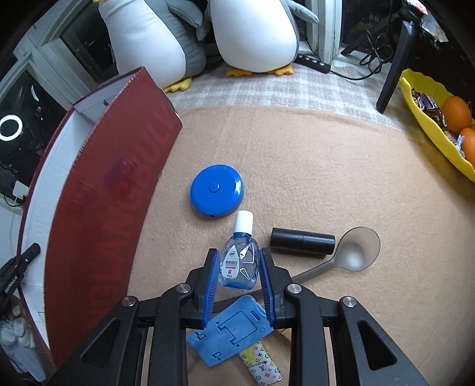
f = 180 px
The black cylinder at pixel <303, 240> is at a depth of 13 centimeters.
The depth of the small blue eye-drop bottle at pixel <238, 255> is 12 centimeters.
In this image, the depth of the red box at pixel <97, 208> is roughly 12 centimeters.
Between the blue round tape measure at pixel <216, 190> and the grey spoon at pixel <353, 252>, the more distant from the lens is the blue round tape measure.
